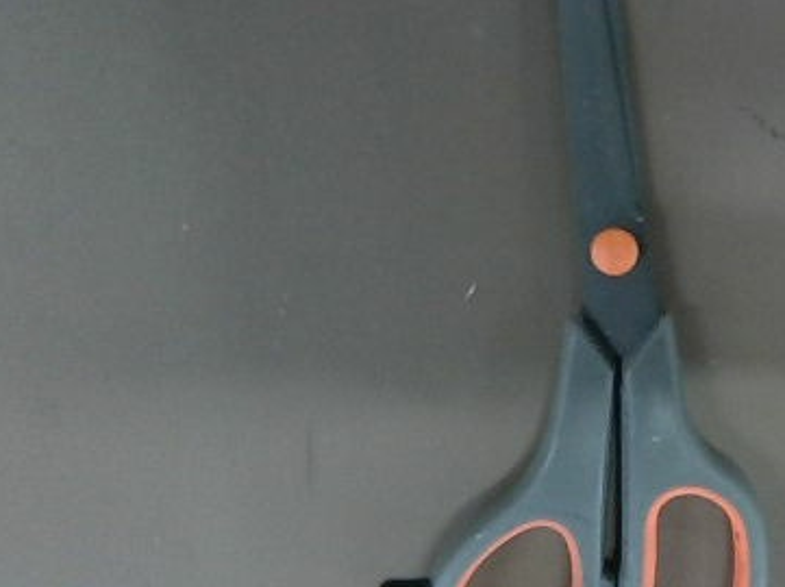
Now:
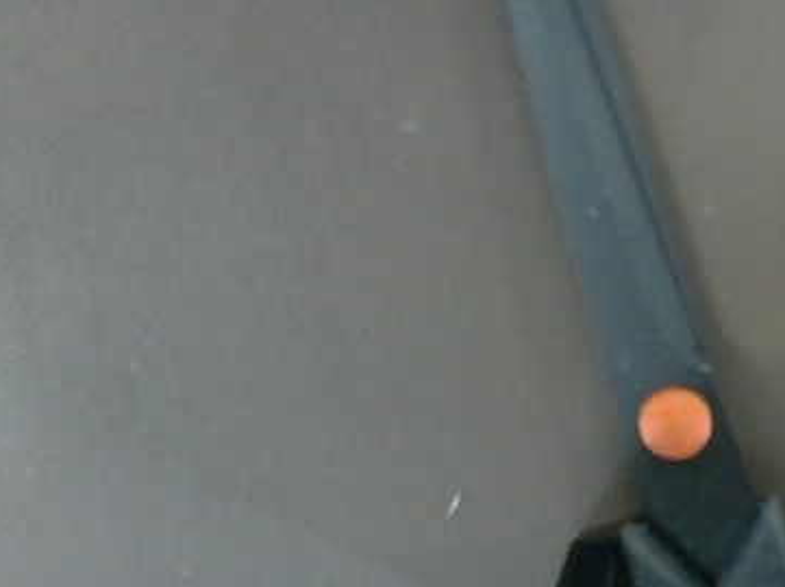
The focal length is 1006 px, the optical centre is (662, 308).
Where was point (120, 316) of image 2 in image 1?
[261, 131]
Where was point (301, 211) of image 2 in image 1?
[393, 78]
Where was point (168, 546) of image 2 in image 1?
[270, 293]
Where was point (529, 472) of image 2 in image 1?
[522, 276]
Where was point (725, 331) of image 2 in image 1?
[665, 199]
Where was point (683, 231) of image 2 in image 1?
[646, 128]
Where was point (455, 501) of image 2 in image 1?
[471, 289]
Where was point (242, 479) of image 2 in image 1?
[327, 254]
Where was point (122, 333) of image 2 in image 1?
[260, 143]
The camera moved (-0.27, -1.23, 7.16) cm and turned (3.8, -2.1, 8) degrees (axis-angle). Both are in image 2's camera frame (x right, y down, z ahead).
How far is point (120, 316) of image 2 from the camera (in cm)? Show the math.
Match in image 1: (261, 131)
Lens distortion: small
With the camera's turn undone = (261, 131) rotated by (-3.8, 2.1, -8) degrees = (290, 254)
Parallax in x = 290 - 120 = 170 px
Pixels from centre = 290 - 662 = -372 px
Depth = (focal length * move right - pixels from centre * move ahead) / parallax = (1006 * (-0.27) - (-372) * 7.16) / 170 = (-271.62 - (-2663.52)) / 170 = 2391.9 / 170 = 14.1 cm
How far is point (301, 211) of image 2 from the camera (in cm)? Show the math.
Match in image 1: (393, 78)
Lens distortion: small
With the camera's turn undone = (393, 78) rotated by (-3.8, 2.1, -8) degrees = (411, 185)
Parallax in x = 411 - 301 = 110 px
Pixels from centre = 411 - 662 = -251 px
Depth = (focal length * move right - pixels from centre * move ahead) / parallax = (1006 * (-0.27) - (-251) * 7.16) / 110 = (-271.62 - (-1797.16)) / 110 = 1525.54 / 110 = 13.9 cm
